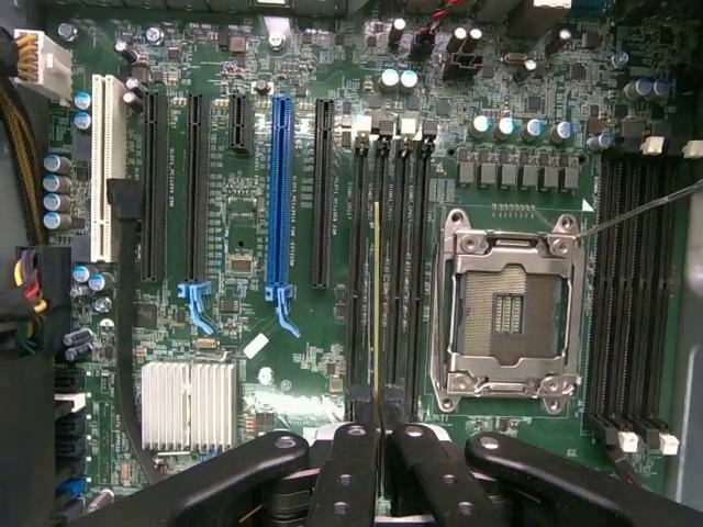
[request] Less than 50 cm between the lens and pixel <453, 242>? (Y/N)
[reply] Y
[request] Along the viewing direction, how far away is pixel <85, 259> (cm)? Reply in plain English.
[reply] In camera coordinates, pixel <85, 259> has a depth of 21.0 cm.
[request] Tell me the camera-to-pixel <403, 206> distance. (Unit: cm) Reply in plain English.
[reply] Pixel <403, 206> has a depth from the camera of 21.4 cm.
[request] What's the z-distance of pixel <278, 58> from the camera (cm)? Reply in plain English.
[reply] The distance from the camera to pixel <278, 58> is 21.2 cm.
